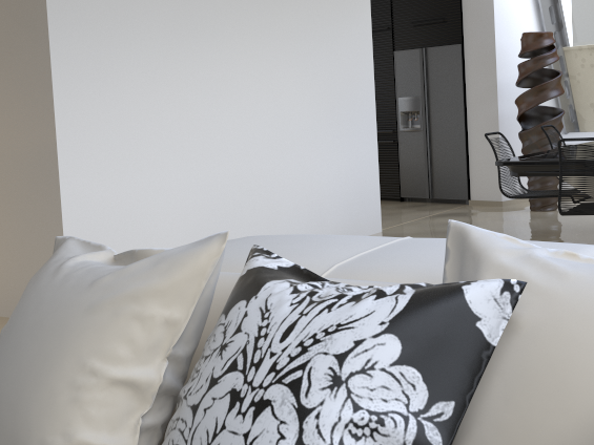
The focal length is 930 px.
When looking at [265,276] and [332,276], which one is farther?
[332,276]

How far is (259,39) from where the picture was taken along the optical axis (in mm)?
6945

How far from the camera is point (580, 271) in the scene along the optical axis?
1.31 metres

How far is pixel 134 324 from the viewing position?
60.0 inches

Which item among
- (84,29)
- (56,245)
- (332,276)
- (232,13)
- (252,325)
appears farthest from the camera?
(232,13)

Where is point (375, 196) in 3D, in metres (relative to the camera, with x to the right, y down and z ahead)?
(0.72, -0.24, 8.51)

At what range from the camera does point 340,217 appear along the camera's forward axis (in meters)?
7.98

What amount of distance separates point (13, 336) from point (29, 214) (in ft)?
13.2

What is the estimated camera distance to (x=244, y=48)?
6.80 m

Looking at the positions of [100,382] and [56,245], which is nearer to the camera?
[100,382]

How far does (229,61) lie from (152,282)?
5269mm

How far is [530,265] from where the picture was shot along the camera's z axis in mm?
1353

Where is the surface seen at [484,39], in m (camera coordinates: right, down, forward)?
(2.03, -1.99, 9.97)

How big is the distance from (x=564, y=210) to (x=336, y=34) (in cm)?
308

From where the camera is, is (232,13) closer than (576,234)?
Yes

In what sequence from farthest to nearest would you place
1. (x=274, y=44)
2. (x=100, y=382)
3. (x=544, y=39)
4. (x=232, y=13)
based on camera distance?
(x=544, y=39) → (x=274, y=44) → (x=232, y=13) → (x=100, y=382)

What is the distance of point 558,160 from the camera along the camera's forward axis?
581 cm

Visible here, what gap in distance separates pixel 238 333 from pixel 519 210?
8572 millimetres

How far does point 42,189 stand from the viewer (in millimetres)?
5449

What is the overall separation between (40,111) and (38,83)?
163 mm

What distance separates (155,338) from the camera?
153cm

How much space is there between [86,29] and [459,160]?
5.80 metres

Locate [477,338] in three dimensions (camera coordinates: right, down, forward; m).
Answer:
(0.24, 0.16, 1.25)
